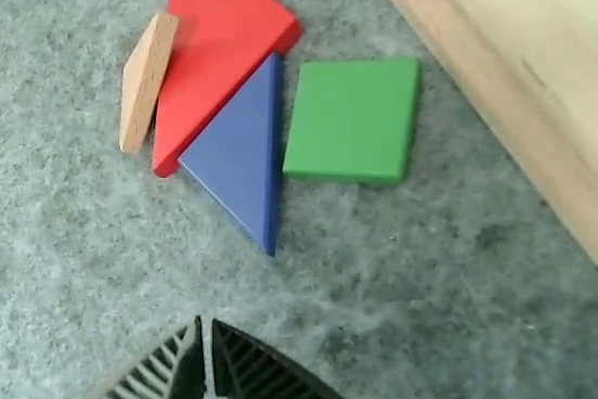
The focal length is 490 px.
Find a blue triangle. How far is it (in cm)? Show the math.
Pixel: (233, 158)
Edge pixels: (182, 153), (279, 154)
Size in the image = √((279 − 182)² + (154 − 153)²) = 97 px
Real size ≈ 3.3 cm
Depth = focal length × real size ÷ size in the image = 490 × 3.3 ÷ 97 = 16.7 cm
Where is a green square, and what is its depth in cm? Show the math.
Pixel: (353, 114)
Edge pixels: (293, 113), (411, 122)
Size in the image = √((411 − 293)² + (122 − 113)²) = 118 px
Real size ≈ 3.5 cm
Depth = focal length × real size ÷ size in the image = 490 × 3.5 ÷ 118 = 14.5 cm
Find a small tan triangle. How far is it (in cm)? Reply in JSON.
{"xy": [146, 65], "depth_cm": 16.0}
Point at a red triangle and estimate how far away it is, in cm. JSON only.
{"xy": [228, 34], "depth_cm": 16.2}
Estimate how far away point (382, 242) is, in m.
0.141
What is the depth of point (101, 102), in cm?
18.8
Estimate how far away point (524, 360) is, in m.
0.124
